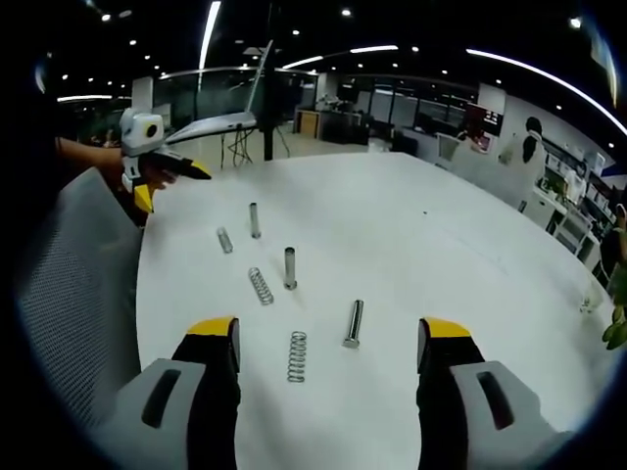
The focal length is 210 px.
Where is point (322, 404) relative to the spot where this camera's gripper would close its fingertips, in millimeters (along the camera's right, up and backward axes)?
(-3, -92, -13)

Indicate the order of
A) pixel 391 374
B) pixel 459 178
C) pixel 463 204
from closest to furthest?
pixel 391 374, pixel 463 204, pixel 459 178

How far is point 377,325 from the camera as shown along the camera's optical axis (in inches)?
8.48

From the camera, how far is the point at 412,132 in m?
3.88

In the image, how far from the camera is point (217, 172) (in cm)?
58.1

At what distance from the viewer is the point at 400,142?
13.534ft

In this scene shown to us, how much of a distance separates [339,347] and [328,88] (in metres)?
6.25

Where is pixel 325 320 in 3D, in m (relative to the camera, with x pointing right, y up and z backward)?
(0.005, -0.099, -0.218)

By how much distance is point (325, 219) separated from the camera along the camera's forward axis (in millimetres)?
398

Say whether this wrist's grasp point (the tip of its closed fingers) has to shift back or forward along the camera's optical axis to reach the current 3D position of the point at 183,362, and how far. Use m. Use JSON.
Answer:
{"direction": "back", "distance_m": 0.070}

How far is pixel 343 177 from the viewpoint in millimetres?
607

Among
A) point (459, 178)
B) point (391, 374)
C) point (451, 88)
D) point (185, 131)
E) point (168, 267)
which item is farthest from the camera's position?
point (451, 88)

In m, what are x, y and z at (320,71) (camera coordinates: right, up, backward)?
(-0.008, 4.585, -4.660)

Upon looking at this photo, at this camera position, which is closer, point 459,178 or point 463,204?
point 463,204

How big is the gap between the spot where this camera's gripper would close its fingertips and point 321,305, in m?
0.11

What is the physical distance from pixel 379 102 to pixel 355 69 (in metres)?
1.31

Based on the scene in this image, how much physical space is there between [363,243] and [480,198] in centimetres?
68.9

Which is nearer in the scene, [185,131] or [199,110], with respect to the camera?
[185,131]

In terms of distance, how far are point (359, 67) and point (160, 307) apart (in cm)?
612.5

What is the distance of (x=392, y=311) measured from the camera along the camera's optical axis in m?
0.23

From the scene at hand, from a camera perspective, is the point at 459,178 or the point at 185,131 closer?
the point at 185,131

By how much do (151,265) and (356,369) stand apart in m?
0.32

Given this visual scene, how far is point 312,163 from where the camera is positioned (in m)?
0.71

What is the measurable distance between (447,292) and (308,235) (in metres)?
0.24

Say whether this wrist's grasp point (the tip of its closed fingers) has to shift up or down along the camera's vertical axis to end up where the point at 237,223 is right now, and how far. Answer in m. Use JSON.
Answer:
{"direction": "up", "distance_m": 0.078}

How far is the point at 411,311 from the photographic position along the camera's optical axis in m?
0.23

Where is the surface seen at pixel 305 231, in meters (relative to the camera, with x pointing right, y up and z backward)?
(-0.027, 0.001, -0.357)
